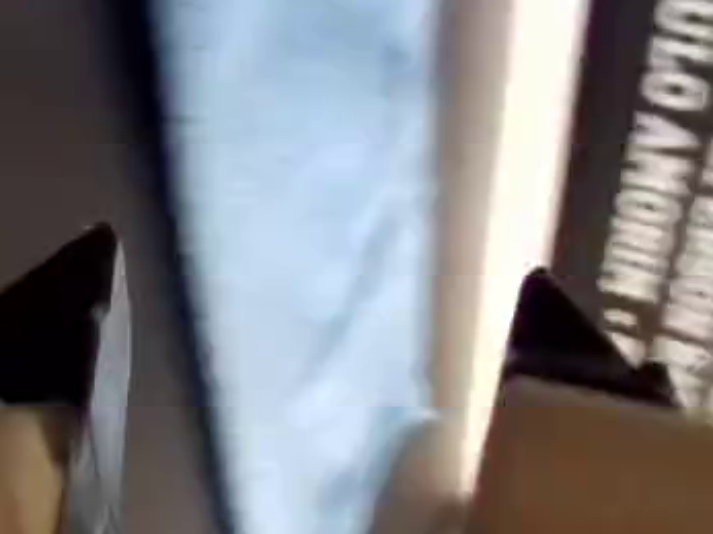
The point at <687, 159> lies at roughly 25.4 inches from the camera.
Weighing the point at <553, 21> against the point at <711, 105> for camera distance, the nearer is the point at <553, 21>.
The estimated depth of the point at <699, 15> from the camera is 23.0 inches.
In this image, the depth of the point at <594, 198> is roughly 27.2 inches.
A string stretched from the point at <711, 105> to the point at <699, 15> would measure 2.2 inches.
The scene depth at the point at <527, 89> is 21.7 inches.
The point at <705, 311> appears at a camera distance of 28.1 inches.
